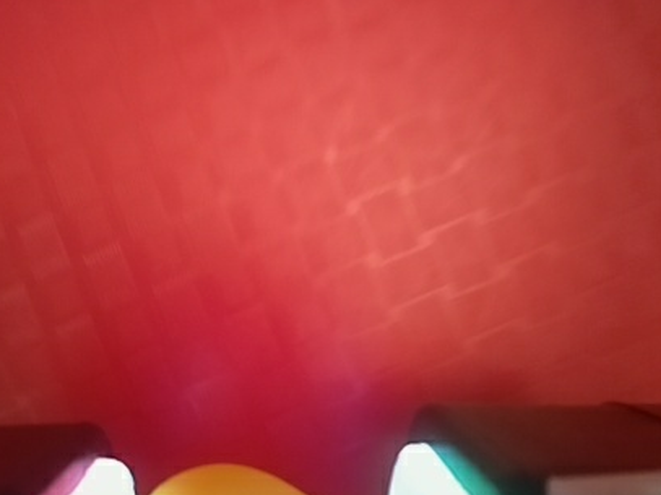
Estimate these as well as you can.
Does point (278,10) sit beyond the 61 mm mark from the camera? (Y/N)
Y

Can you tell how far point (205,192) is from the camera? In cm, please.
8.8 cm

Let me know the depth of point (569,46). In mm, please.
96 mm

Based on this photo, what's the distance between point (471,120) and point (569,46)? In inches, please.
0.8 in

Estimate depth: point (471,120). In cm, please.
9.3 cm

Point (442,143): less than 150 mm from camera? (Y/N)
Y

